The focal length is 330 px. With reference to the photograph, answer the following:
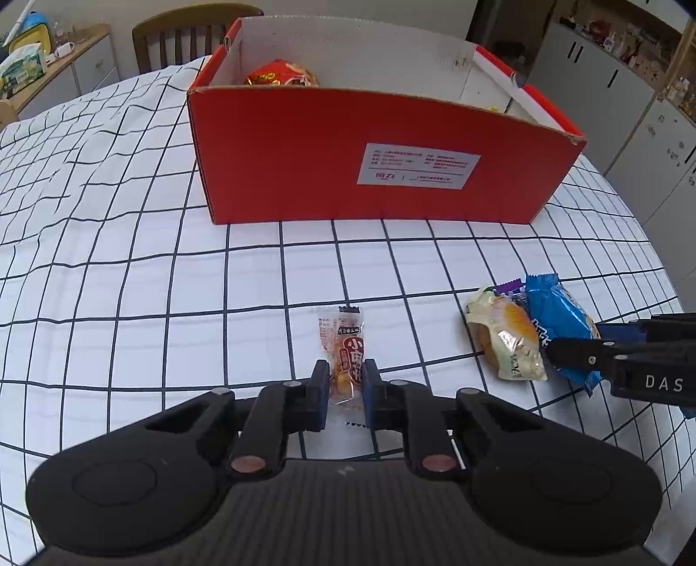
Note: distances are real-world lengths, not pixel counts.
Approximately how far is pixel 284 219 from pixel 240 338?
9.6 cm

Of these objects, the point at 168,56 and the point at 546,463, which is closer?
the point at 546,463

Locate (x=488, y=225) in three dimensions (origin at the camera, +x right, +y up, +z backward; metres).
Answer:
(0.128, 0.057, -0.265)

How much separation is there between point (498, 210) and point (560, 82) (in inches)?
93.73

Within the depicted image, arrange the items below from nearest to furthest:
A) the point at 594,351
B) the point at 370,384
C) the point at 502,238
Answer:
the point at 370,384 → the point at 594,351 → the point at 502,238

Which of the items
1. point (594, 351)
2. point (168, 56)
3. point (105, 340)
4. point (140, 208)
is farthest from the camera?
point (168, 56)

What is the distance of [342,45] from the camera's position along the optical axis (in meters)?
0.29

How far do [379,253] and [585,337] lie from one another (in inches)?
6.08

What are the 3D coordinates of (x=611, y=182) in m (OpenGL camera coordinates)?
(1.682, 0.676, -1.446)

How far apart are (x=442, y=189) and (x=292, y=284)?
127 mm

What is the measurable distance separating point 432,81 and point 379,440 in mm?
392

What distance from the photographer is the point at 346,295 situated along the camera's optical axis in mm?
209

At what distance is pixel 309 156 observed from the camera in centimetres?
18.3

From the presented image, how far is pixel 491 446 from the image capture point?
0.06 metres

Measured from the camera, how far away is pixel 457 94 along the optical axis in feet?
1.15

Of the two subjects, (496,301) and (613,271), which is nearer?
(496,301)

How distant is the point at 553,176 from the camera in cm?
21.7

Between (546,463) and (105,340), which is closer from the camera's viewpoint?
(546,463)

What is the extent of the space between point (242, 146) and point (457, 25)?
127.1cm

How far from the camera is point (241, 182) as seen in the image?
0.19 metres

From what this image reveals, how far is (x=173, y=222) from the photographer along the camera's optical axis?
222 millimetres

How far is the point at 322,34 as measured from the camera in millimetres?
272

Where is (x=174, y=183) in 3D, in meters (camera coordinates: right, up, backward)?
(-0.147, 0.092, -0.244)
